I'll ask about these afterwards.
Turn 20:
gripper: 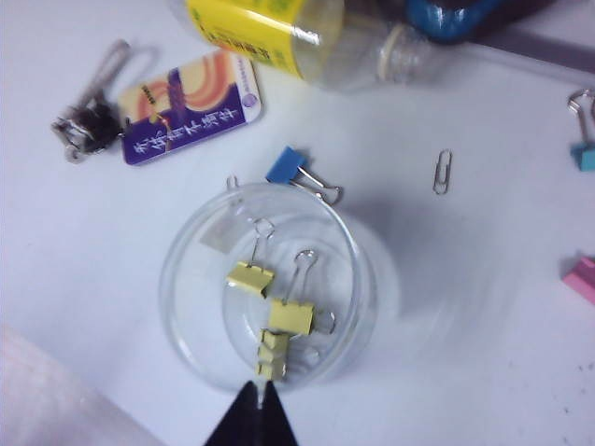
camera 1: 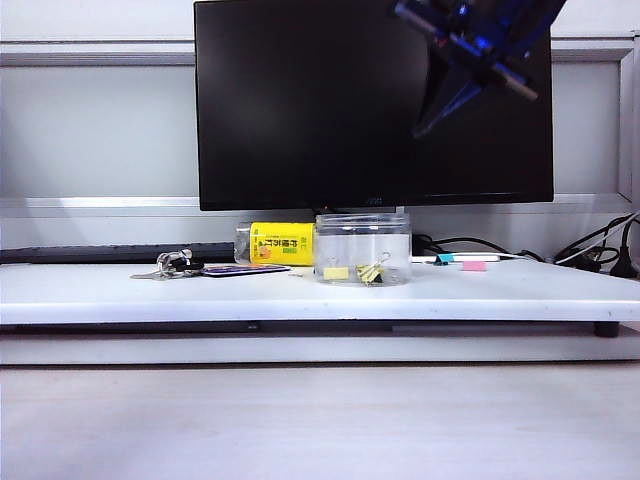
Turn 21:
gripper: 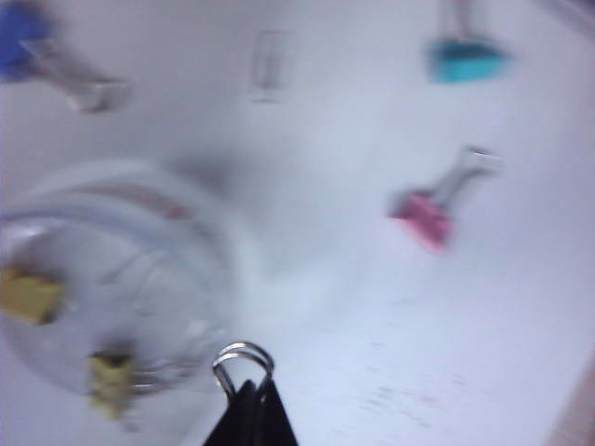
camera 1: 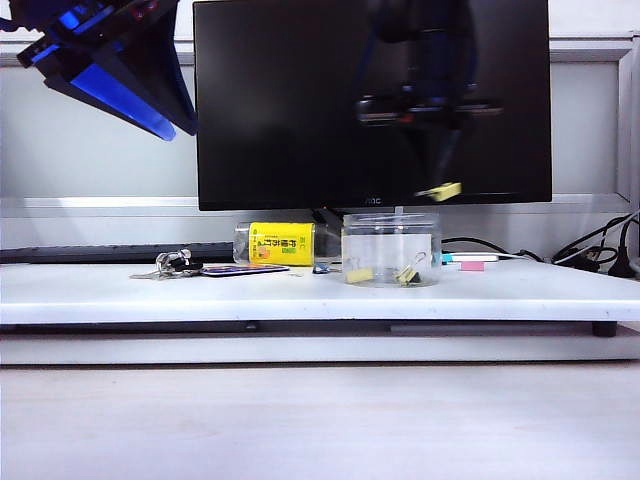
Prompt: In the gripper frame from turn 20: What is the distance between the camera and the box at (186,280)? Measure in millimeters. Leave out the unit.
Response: 280

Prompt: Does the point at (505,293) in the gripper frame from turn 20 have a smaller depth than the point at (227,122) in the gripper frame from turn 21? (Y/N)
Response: N

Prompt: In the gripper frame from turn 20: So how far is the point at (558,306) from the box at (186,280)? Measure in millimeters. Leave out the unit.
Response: 214

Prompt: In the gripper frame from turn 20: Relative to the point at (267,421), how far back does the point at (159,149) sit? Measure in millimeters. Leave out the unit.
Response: 231

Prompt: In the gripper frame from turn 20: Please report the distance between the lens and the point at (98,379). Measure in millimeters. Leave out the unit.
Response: 279

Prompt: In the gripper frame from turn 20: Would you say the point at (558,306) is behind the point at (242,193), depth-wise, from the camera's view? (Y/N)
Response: N

